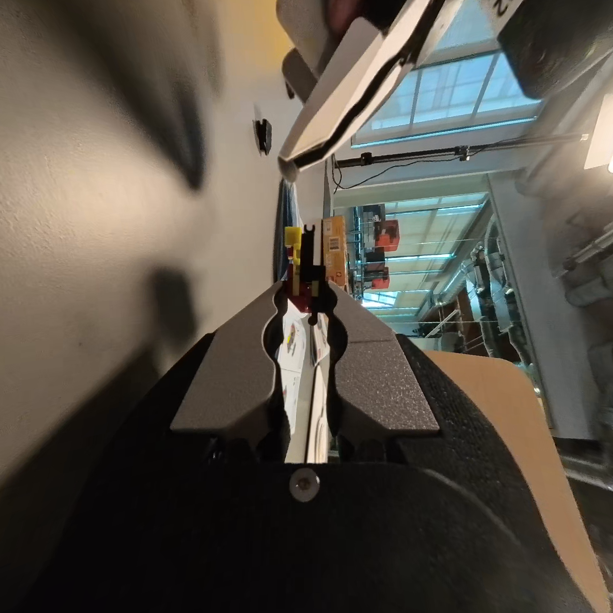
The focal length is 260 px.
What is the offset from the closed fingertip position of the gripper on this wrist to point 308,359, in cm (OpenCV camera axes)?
(0.3, 9.1, 22.6)

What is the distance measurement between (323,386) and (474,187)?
3.871m

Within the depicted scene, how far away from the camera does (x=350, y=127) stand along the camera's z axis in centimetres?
15.3

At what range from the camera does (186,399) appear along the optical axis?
0.235 ft

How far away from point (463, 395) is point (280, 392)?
53mm

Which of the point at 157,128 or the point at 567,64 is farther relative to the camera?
the point at 567,64

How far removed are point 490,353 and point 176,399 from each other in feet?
16.107

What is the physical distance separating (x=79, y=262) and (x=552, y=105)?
14.115 ft

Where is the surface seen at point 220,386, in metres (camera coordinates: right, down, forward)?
(-0.025, 0.023, 0.075)

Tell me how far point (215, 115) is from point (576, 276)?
11.560 ft

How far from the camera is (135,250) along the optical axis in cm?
9.2

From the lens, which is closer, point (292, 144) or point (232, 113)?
point (292, 144)

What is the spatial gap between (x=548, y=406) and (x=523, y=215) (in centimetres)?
204.2

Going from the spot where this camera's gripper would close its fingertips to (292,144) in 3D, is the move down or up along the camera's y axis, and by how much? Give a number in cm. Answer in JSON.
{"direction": "up", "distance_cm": 7.0}

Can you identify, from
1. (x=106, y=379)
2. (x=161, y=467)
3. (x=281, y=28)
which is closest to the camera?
(x=161, y=467)

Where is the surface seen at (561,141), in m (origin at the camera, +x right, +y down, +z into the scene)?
(0.765, -0.495, 0.772)

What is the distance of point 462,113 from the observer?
2911mm

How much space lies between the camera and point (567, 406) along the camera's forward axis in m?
2.223

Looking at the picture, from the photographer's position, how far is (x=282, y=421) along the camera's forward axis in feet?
0.730

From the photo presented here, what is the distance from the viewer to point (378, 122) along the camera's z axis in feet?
9.973

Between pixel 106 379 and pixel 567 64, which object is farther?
pixel 567 64

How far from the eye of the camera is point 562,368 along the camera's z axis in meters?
2.330

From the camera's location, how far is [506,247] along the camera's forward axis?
2.858 metres

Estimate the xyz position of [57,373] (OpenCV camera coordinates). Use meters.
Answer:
(-0.066, 0.018, 0.068)

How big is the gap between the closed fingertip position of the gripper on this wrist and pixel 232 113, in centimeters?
12.2

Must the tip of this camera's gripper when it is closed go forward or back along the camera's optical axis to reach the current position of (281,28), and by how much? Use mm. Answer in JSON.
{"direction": "forward", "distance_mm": 126}

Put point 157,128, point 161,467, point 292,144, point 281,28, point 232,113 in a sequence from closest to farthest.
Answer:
1. point 161,467
2. point 157,128
3. point 292,144
4. point 232,113
5. point 281,28
